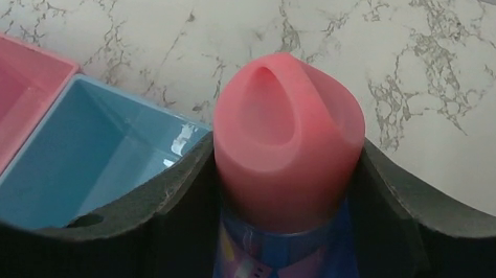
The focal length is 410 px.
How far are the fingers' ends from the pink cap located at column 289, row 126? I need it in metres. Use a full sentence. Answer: Distance from the claw tips to the pink cap located at column 289, row 126 is estimated at 0.045 m.
